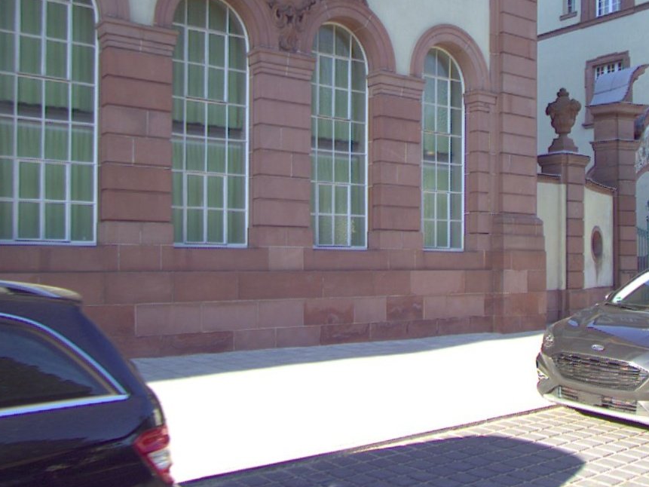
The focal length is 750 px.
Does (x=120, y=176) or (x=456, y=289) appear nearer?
(x=120, y=176)

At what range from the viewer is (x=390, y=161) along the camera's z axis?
12.3 meters

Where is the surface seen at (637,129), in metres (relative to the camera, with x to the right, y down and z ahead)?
(7.71, -2.70, 18.63)

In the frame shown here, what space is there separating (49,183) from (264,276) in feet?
10.4

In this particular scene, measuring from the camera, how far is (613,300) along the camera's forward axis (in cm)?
773

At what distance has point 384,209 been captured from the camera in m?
12.3

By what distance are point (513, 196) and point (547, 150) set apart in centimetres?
249

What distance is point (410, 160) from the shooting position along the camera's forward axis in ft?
41.4

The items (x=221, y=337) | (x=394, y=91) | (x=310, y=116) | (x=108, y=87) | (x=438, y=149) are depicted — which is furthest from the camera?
(x=438, y=149)

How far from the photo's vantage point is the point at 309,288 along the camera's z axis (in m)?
11.3

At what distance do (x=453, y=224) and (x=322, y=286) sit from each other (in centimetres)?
384

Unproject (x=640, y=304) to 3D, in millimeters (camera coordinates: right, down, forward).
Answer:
(3051, 566, 7291)

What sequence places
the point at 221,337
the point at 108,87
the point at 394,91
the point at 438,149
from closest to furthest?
the point at 108,87
the point at 221,337
the point at 394,91
the point at 438,149

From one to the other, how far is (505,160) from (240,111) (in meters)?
5.16

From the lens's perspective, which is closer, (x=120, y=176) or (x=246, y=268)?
(x=120, y=176)

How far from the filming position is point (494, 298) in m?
13.7

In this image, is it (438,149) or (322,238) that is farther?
(438,149)

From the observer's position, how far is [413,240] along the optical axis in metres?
12.6

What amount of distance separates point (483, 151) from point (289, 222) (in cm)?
439

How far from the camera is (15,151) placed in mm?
9411

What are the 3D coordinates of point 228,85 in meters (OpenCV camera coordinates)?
(-1.44, -2.26, 11.15)

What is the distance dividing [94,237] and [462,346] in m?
5.53

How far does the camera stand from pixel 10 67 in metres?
9.42
